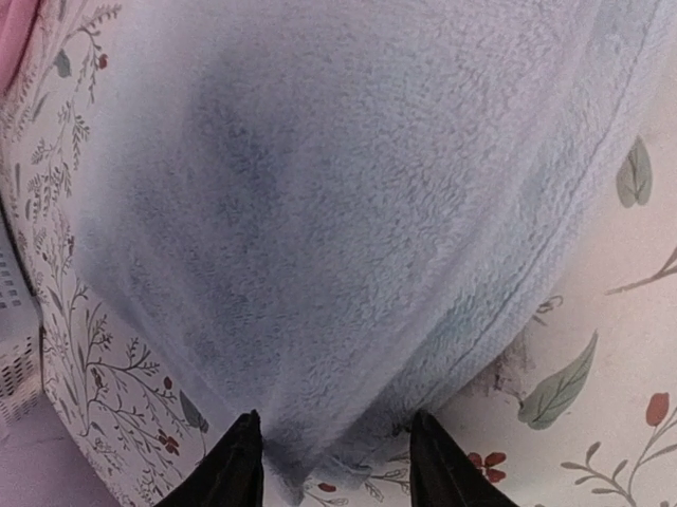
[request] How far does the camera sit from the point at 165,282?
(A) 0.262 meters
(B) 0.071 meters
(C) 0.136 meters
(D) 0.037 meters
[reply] (C) 0.136 meters
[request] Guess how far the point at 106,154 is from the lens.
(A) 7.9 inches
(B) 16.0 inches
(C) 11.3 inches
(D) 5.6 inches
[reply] (D) 5.6 inches
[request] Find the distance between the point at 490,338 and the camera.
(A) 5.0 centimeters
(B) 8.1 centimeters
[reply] (B) 8.1 centimeters
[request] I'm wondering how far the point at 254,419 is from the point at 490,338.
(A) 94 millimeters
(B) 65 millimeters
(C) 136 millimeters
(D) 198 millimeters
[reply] (B) 65 millimeters
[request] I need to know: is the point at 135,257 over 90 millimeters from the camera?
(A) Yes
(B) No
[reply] (A) Yes
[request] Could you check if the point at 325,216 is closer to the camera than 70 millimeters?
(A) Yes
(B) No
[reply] (B) No
